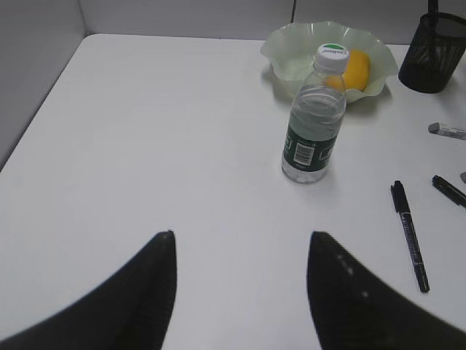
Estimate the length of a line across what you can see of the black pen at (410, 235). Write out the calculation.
Actual span ≈ 13.6 cm
Edge pixels: (395, 182), (426, 292)
Span in pixels = √((426 - 395)² + (292 - 182)²) = 114 px
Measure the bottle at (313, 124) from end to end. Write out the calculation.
Actual span ≈ 17.0 cm
Edge pixels: (299, 181), (335, 44)
Span in pixels = √((335 - 299)² + (181 - 44)²) = 142 px
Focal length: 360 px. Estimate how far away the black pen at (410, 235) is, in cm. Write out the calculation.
Depth = focal length × actual span / span in pixels = 360 × 13.6 / 114 = 42.9 cm
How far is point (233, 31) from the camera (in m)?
0.687
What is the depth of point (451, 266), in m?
0.387
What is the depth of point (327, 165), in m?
0.453
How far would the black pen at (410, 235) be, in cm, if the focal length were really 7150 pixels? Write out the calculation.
Depth = focal length × actual span / span in pixels = 7150 × 13.6 / 114 = 853.0 cm
